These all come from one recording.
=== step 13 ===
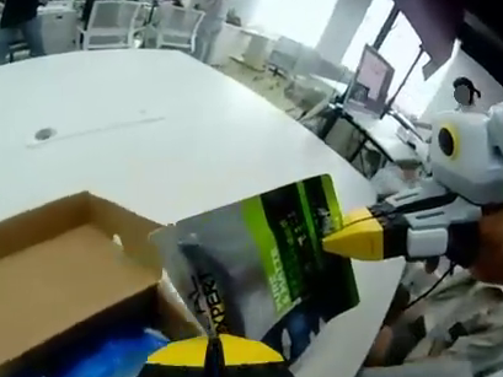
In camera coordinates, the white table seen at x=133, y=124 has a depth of 46.4 cm.
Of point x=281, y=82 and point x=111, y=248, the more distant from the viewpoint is point x=281, y=82.
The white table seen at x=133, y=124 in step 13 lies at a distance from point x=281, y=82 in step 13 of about 406.3 cm.
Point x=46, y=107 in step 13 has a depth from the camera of 40.6 cm.
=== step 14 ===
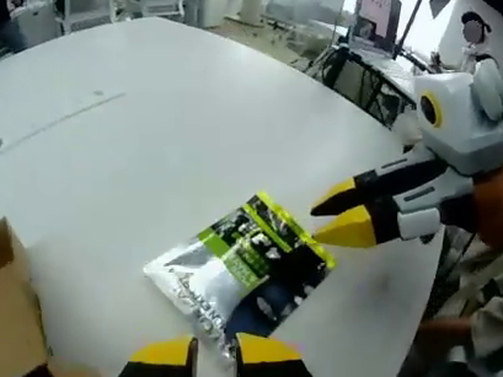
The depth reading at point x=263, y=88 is 51.5 cm.
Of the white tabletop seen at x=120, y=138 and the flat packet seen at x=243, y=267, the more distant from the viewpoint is the white tabletop.
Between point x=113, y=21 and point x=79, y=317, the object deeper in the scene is point x=113, y=21.
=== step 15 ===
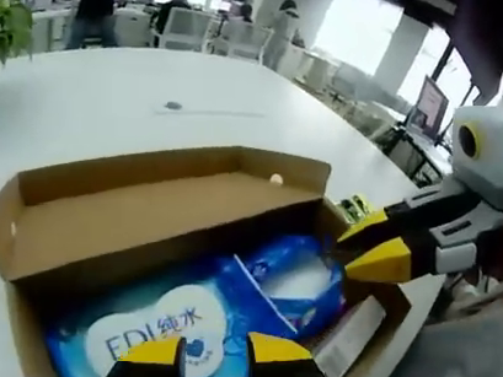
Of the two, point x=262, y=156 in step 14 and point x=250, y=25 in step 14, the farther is point x=250, y=25 in step 14.
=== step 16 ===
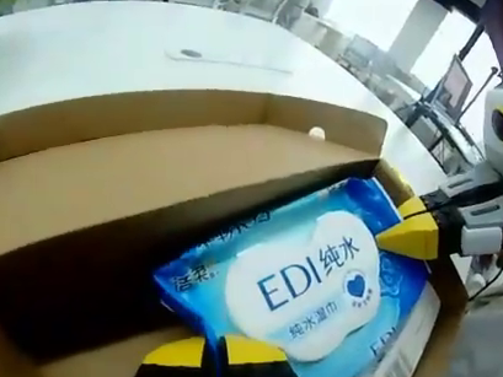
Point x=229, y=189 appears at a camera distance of 11.5 cm.
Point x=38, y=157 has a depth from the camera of 14.4 cm.
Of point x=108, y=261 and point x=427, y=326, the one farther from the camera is point x=427, y=326.
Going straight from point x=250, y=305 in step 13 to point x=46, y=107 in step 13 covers 56.7 cm.
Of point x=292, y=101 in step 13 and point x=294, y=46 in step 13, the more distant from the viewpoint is point x=294, y=46 in step 13.
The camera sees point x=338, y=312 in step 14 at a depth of 23.4 cm.
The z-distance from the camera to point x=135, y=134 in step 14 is 33.3 cm.
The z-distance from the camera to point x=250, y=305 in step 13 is 13.1 cm.
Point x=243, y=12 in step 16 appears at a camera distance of 251.5 cm.
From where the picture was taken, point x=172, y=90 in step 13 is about 65.6 cm away.
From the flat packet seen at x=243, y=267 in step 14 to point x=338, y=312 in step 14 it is 11.1 cm.
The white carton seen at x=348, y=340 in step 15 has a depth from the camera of 17.9 cm.
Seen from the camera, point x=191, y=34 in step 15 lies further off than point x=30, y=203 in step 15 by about 207.1 cm.
